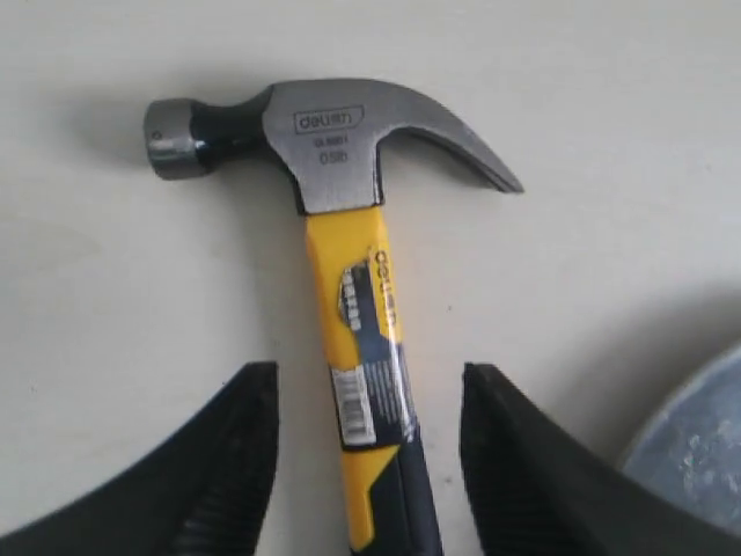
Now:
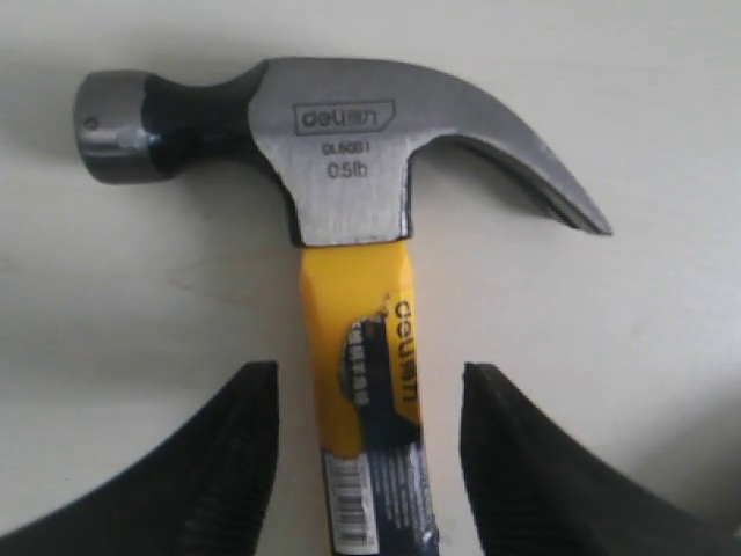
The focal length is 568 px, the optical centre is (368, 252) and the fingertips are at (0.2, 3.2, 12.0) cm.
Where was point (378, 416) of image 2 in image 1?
[368, 337]
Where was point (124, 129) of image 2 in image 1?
[178, 138]
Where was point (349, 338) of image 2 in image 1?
[343, 281]
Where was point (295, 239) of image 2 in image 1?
[300, 209]
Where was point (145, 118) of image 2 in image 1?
[192, 130]
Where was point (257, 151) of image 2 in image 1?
[270, 148]
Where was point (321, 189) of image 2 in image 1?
[316, 172]
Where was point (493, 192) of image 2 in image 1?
[441, 169]
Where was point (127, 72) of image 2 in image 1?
[176, 99]
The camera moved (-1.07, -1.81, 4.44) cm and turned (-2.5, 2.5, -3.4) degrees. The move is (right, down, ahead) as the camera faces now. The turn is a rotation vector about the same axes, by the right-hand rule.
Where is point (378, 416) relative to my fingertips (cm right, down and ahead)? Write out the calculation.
Match in image 1: (368, 337)
Lens distortion: small
Without the rotation = (368, 337) rotated by (2.5, -2.5, 3.4) degrees = (339, 311)
Shift in y = 311 − 416 = -105 px
Pixels from centre = 311 − 252 = 59 px
Depth = (focal length × move down − pixels from centre × move ahead) / shift = (568 × (-1.81) − 59 × 4.44) / (-105) = (-1028.08 − 261.96) / (-105) = -1290.04 / (-105) = 12.3 cm
Right of the camera = (x − centre x) × depth / focal length = (378 − 368) × 12.3 / 568 = 0.2 cm
Down from the camera = (y − centre y) × depth / focal length = (416 − 252) × 12.3 / 568 = 3.6 cm
Offset = (right, down, depth) − fingertips = (0.2, 3.6, 12.3) − (0.2, 3.2, 12.0) = (0.0, 0.4, 0.3) cm
Is that point where the fingertips would close? yes
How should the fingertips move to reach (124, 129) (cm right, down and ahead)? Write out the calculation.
Match in image 1: (178, 138)
Lens distortion: small
Without the rotation = (178, 138) rotated by (2.5, -2.5, 3.4) degrees = (156, 98)
Shift in x = 156 − 124 = 32 px
Pixels from centre = 156 − 368 = -212 px
Depth = (focal length × move right − pixels from centre × move ahead) / shift = (568 × (-1.07) − (-212) × 4.44) / 32 = (-607.76 − (-941.28)) / 32 = 333.52 / 32 = 10.4 cm
Right of the camera = (x − centre x) × depth / focal length = (124 − 368) × 10.4 / 568 = -4.5 cm
Down from the camera = (y − centre y) × depth / focal length = (129 − 252) × 10.4 / 568 = -2.3 cm
Offset = (right, down, depth) − fingertips = (-4.5, -2.3, 10.4) − (0.2, 3.2, 12.0) = (-4.7, -5.5, -1.6) cm
Is that point where the fingertips would close? no
